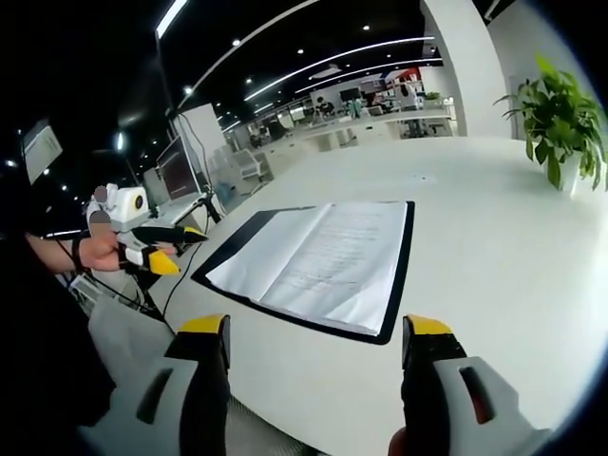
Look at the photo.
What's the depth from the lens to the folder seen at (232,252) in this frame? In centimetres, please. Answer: about 48.4 centimetres
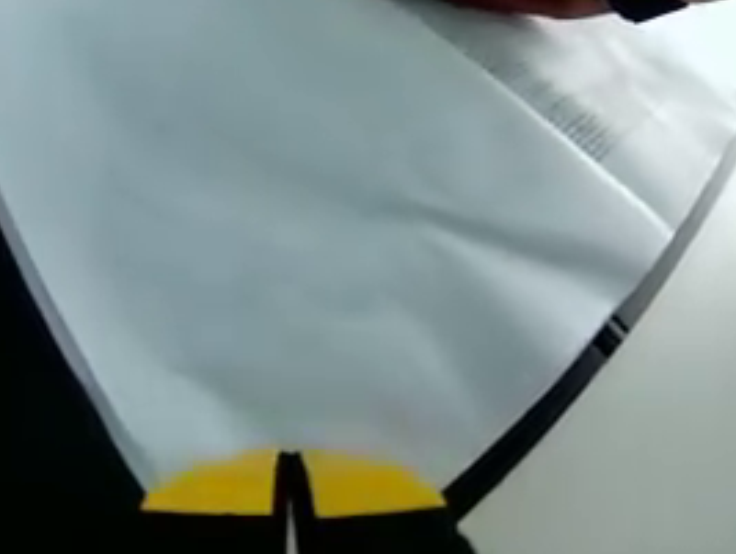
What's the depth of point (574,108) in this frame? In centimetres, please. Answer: about 23.1 centimetres
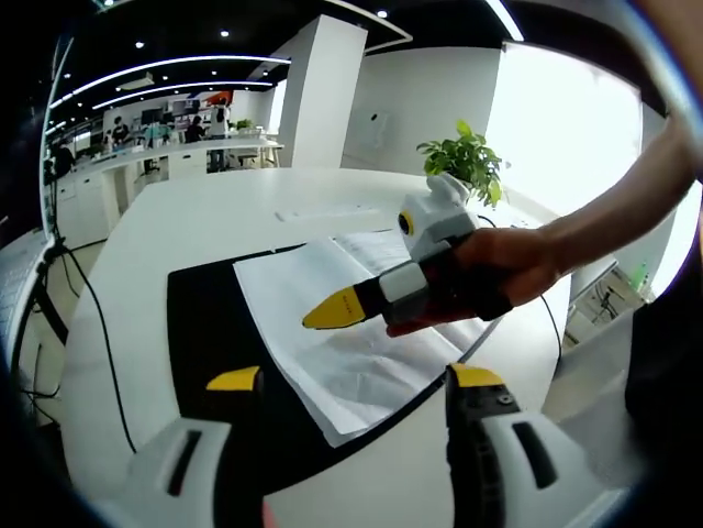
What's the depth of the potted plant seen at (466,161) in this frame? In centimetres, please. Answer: about 76.0 centimetres
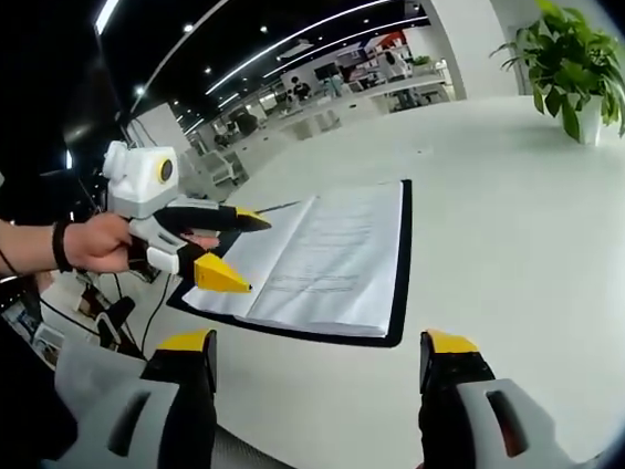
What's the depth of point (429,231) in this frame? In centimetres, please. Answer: about 28.1 centimetres
